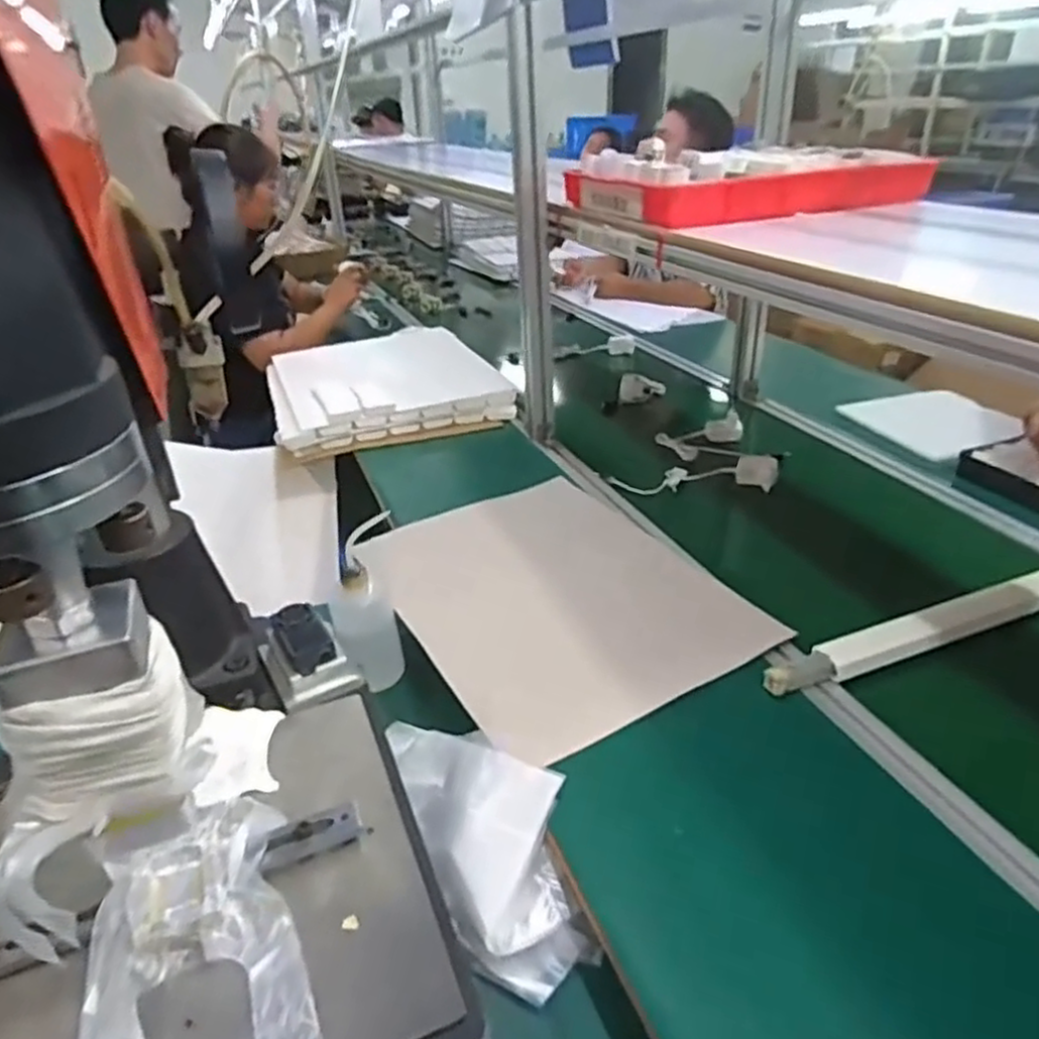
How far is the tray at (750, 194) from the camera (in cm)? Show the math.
Endpoints: (566, 198), (929, 189)
Real span ~ 50.6 cm
Span in the image = sqrt((929 - 566)**2 + (198 - 189)**2) = 363 px
Focal length ~ 730 px
Distance = focal length * real span / span in the image = 730 * 50.6 / 363 = 101.8 cm
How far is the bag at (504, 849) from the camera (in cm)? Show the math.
Endpoints: (439, 731), (537, 1008)
Real span ~ 28.0 cm
Span in the image = sqrt((537 - 439)**2 + (1008 - 731)**2) = 294 px
Distance = focal length * real span / span in the image = 730 * 28.0 / 294 = 69.5 cm
